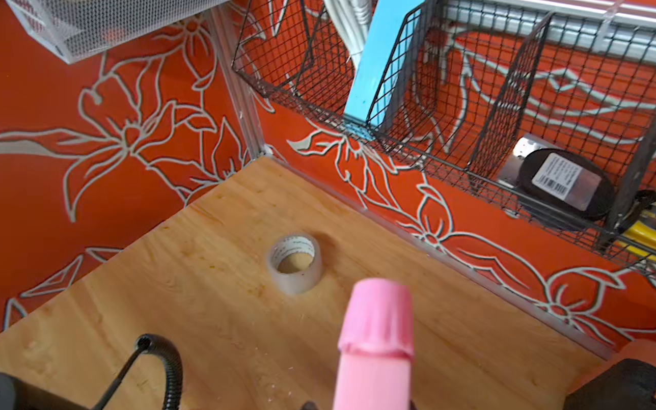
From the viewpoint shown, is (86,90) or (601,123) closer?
(601,123)

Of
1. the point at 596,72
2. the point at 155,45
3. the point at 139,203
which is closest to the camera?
the point at 596,72

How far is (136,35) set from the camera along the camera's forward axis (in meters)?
0.510

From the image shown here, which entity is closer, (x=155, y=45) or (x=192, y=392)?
(x=192, y=392)

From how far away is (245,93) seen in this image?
813 mm

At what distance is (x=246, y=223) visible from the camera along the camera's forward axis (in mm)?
726

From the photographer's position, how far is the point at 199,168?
0.837m

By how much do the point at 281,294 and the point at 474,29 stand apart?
18.20 inches

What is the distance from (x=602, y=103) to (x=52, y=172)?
0.811 metres

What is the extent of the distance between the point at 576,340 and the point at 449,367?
20.8cm

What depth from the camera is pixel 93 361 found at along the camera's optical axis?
0.557 metres

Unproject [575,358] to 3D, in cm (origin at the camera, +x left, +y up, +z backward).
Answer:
(-35.9, -20.8, -45.4)

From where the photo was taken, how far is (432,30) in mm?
427

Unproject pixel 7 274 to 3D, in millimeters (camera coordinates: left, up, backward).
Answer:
(553, -116, -644)

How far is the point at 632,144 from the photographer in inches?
12.81

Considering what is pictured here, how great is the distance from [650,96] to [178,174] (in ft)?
2.661

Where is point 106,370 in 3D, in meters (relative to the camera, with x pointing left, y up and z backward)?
(0.336, -0.237, -0.544)

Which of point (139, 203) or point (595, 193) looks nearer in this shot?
point (595, 193)

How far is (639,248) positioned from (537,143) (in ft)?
0.464

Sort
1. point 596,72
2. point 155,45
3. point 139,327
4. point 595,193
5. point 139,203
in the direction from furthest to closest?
point 139,203, point 155,45, point 139,327, point 596,72, point 595,193

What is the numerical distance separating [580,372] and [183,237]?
0.722 meters

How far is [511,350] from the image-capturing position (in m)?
0.475

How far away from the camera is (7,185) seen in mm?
599
